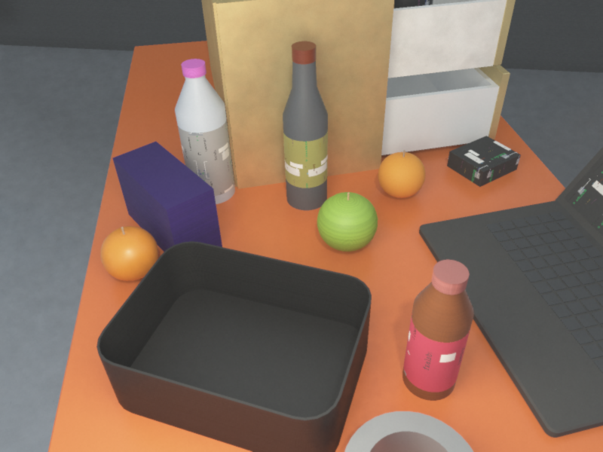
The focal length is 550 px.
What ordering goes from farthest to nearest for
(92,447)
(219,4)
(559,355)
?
(219,4)
(559,355)
(92,447)

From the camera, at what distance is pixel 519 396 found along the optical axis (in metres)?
0.55

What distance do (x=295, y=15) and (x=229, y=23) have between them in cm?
8.3

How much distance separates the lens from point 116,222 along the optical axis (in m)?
0.78

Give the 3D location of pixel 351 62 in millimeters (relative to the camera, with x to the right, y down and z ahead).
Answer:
(68, -221, 747)

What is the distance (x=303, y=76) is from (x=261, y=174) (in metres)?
0.20

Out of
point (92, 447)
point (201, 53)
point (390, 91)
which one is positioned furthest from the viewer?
point (201, 53)

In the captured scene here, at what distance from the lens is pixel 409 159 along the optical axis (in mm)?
778

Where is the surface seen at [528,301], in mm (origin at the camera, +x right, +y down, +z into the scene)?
(262, 87, 635)

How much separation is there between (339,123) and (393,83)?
32.0 cm

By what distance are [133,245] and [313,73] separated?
11.95 inches

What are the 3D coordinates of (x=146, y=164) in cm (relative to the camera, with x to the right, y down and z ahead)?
(-20.2, -8.0, 72.0)

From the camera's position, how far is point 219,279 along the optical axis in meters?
0.65

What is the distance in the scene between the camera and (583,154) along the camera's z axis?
92.89 inches

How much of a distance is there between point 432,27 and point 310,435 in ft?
1.86

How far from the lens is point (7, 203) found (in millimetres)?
2188

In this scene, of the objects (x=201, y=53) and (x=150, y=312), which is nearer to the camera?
(x=150, y=312)

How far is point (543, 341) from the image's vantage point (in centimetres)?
59.1

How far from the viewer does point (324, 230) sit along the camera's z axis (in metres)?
0.69

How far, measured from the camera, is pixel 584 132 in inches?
98.49

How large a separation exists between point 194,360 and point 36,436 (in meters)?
1.07

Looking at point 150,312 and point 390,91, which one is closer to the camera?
point 150,312
